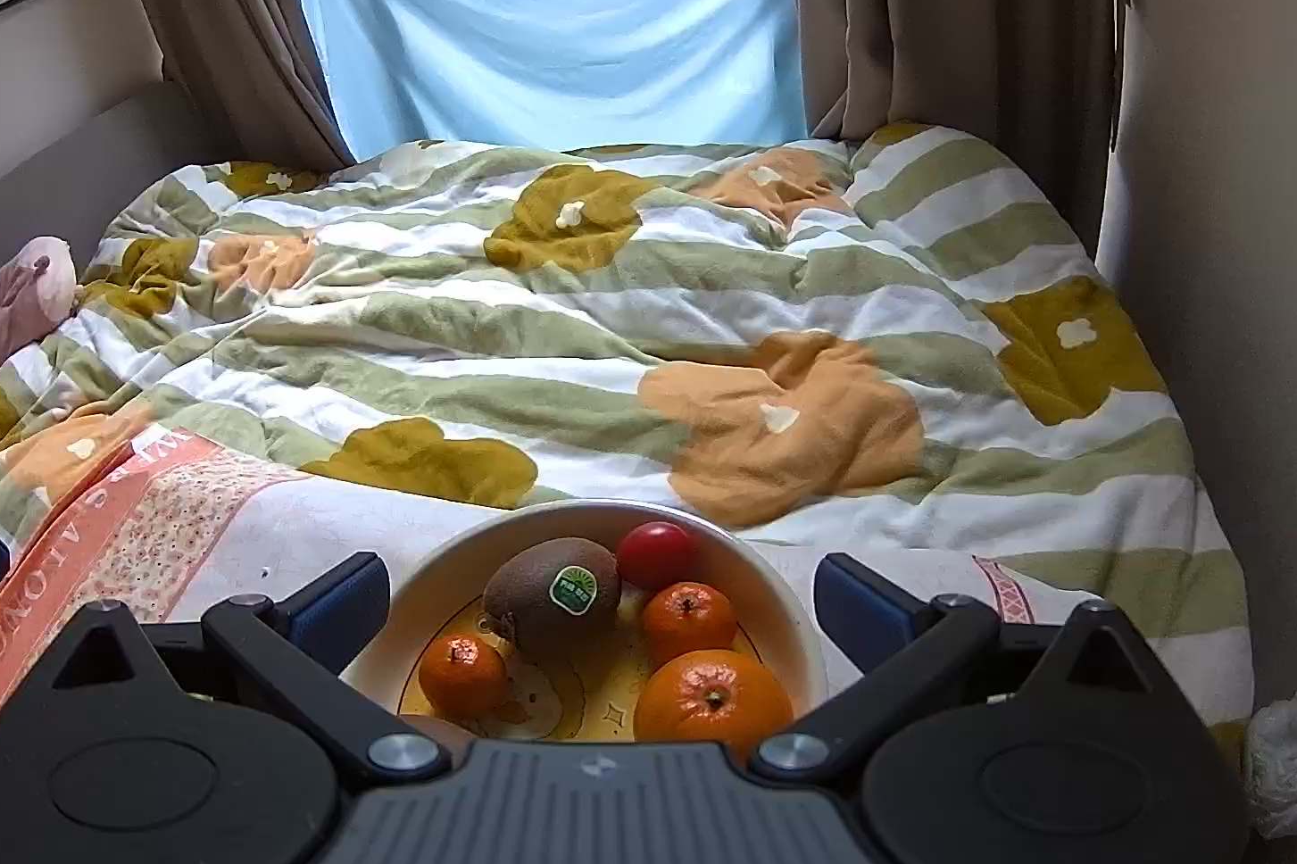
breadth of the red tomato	3 centimetres
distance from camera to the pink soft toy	85 centimetres
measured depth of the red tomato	28 centimetres
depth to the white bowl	30 centimetres
